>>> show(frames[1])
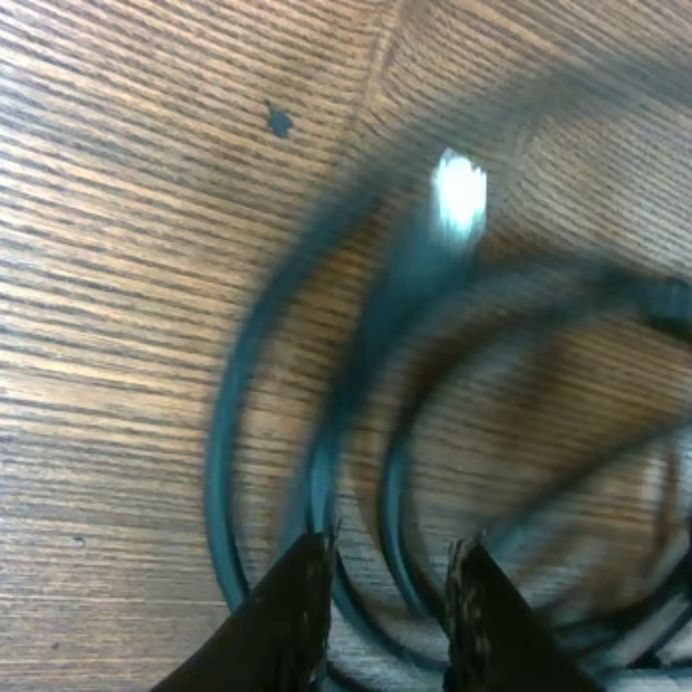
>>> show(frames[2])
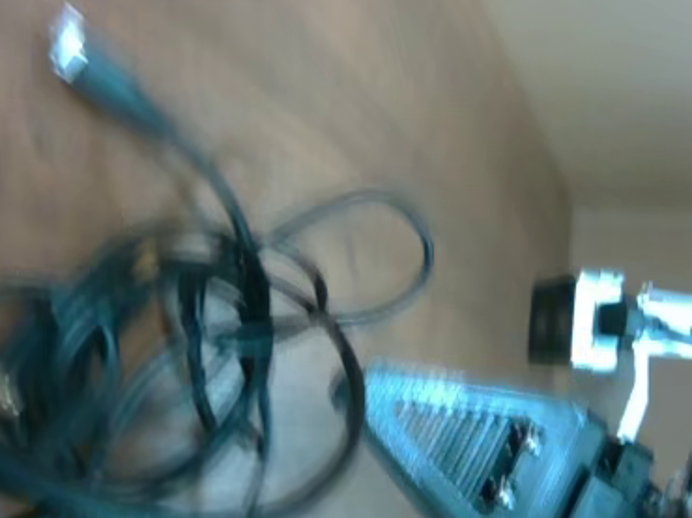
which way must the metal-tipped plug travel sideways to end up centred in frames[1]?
Left.
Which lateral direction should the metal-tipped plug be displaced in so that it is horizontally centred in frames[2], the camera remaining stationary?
Right.
